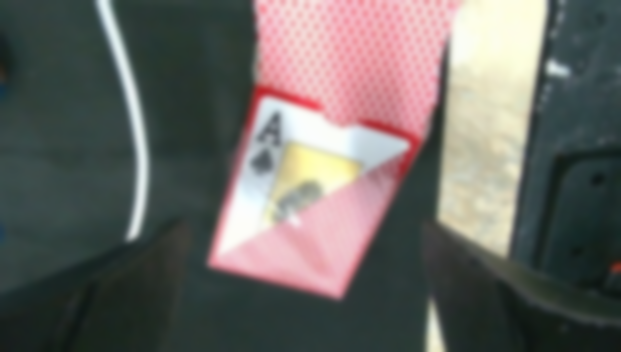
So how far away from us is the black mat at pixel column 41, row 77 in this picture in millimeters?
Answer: It's roughly 163 mm from the lens.
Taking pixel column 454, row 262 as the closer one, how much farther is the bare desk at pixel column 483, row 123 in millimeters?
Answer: Roughly 51 mm.
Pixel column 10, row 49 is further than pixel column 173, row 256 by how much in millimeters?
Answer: 22 mm farther.
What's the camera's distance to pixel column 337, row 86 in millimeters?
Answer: Estimated at 141 mm.
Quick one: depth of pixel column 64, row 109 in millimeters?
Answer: 169 mm from the camera.
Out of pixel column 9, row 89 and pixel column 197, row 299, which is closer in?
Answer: Pixel column 9, row 89 is in front.
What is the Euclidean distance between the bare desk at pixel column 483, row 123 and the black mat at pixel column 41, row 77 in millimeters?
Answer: They're about 185 mm apart.
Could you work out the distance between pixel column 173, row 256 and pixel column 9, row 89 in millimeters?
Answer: 104 mm or so.
